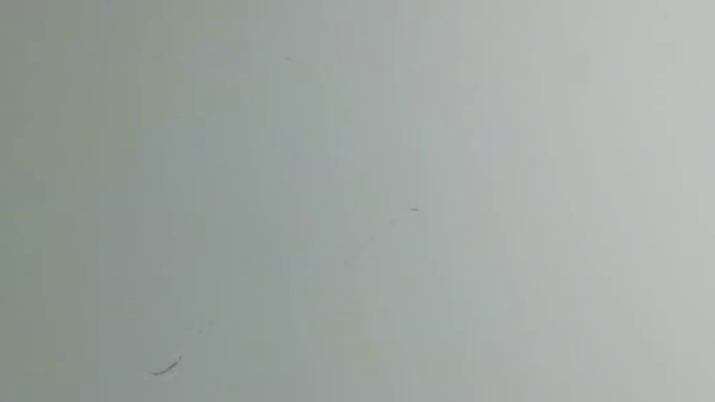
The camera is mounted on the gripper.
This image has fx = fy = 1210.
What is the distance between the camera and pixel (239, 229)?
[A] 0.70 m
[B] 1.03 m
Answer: [A] 0.70 m
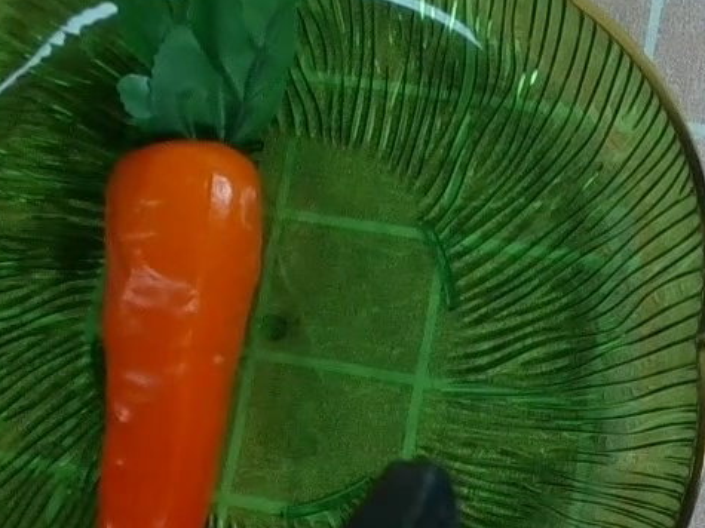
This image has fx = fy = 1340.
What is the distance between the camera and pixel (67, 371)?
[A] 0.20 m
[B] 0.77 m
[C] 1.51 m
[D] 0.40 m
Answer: [D] 0.40 m
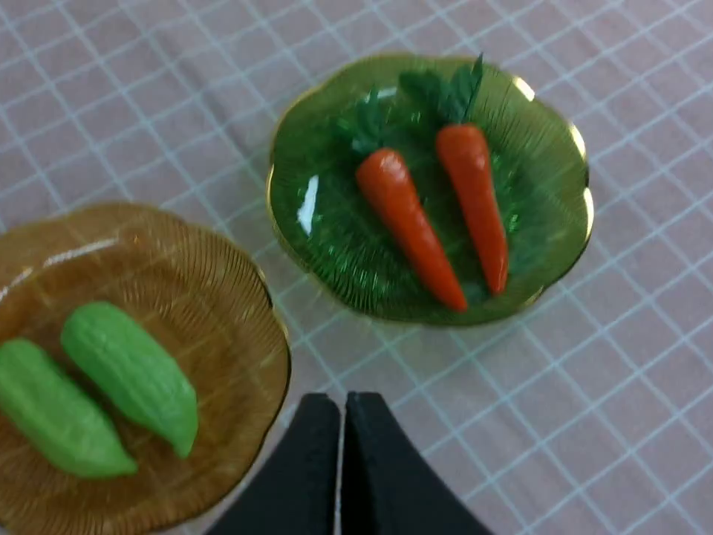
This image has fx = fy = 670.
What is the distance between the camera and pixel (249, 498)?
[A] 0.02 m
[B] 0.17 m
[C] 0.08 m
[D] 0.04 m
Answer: [C] 0.08 m
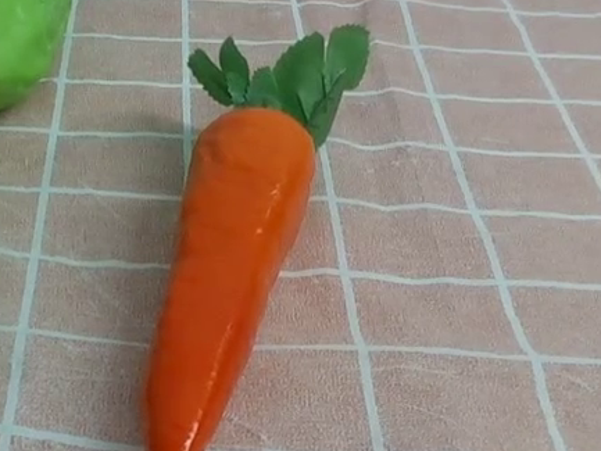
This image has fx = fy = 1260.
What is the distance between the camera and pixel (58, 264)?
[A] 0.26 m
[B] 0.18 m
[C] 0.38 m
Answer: [C] 0.38 m
